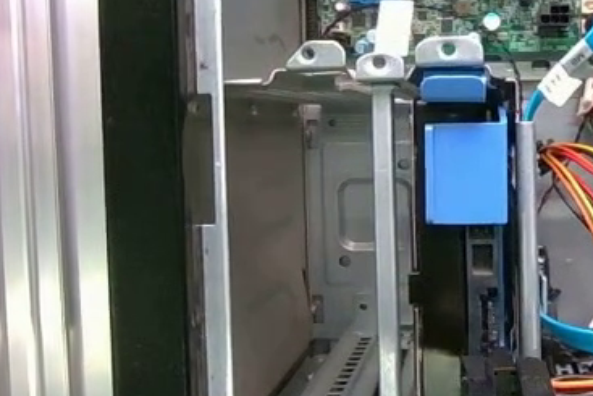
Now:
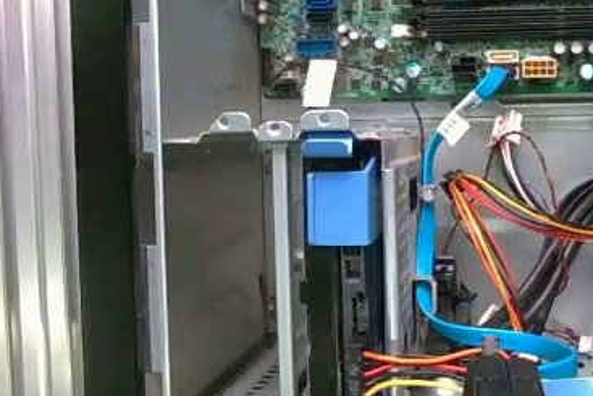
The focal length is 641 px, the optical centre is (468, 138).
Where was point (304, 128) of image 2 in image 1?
[420, 63]
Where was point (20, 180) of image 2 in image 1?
[6, 157]
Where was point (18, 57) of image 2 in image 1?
[4, 9]
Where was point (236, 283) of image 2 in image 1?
[282, 279]
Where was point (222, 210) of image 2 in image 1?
[266, 189]
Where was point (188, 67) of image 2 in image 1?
[230, 3]
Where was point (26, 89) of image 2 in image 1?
[14, 48]
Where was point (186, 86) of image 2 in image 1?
[229, 27]
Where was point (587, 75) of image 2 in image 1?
out of view
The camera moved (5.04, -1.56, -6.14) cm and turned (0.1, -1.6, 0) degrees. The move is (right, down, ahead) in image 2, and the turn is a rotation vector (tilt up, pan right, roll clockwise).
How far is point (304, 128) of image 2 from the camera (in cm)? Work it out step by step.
Same point in image 1: (420, 63)
Lens distortion: small
Corrected for the turn = (420, 63) rotated by (-0.1, 1.6, 0) degrees = (438, 64)
Disparity in x = 438 − 304 = 134 px
Pixels from centre = 438 − 468 = -30 px
Depth = (focal length × move right − pixels from centre × move ahead) / disparity = (641 × 5.04 − (-30) × (-6.14)) / 134 = (3230.64 − 184.2) / 134 = 3046.44 / 134 = 22.7 cm
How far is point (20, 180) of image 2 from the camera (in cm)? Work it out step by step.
Same point in image 1: (6, 157)
Lens distortion: too large to triangulate
Depth ≈ 39.9 cm
